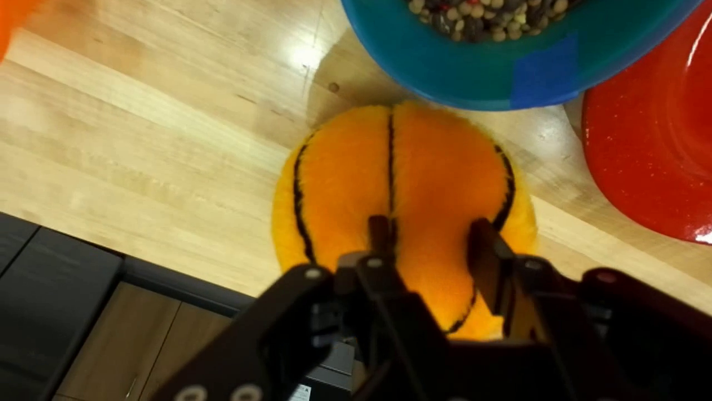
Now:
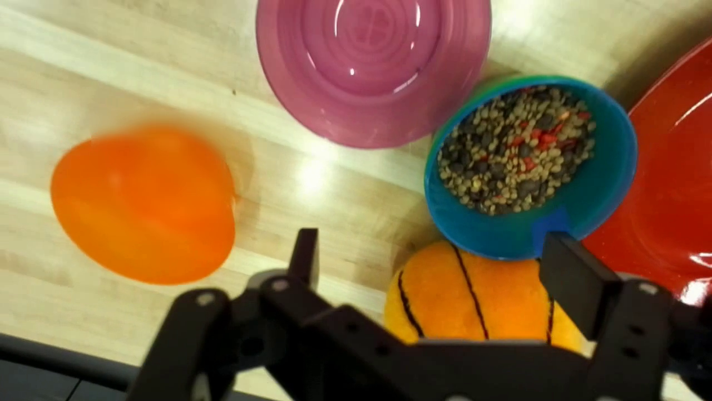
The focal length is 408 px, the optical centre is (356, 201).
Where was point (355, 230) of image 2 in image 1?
[251, 48]
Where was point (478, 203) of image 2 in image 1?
[438, 13]
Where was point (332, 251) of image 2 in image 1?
[219, 79]
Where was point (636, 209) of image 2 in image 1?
[682, 68]
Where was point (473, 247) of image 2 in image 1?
[411, 77]
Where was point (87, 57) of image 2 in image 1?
out of view
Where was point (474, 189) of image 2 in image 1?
out of view
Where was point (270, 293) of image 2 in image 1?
on the gripper
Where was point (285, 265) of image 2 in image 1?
[153, 93]
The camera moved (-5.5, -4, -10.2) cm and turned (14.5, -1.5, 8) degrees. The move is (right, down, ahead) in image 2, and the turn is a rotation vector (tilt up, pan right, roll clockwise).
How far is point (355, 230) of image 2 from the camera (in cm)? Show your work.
Match in image 1: (251, 48)
Lens distortion: small
Without the rotation = (251, 48) rotated by (-14.5, 1.5, -8) degrees = (256, 172)
Disparity in x = 256 - 355 = -99 px
Pixels from centre = 256 - 356 = -100 px
Depth = (focal length × move right - pixels from centre × move ahead) / disparity = (408 × (-5.5) - (-100) × (-10.2)) / (-99) = (-2244 - 1020) / (-99) = -3264 / (-99) = 33.0 cm
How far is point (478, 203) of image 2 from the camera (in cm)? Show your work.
Match in image 1: (438, 13)
Lens distortion: small
Without the rotation = (438, 13) rotated by (-14.5, 1.5, -8) degrees = (424, 117)
Disparity in y = 117 - 203 = -86 px
Pixels from centre = 117 - 201 = -84 px
Depth = (focal length × move down - pixels from centre × move ahead) / disparity = (408 × (-4) - (-84) × (-10.2)) / (-86) = (-1632 - 856.8) / (-86) = -2488.8 / (-86) = 28.9 cm
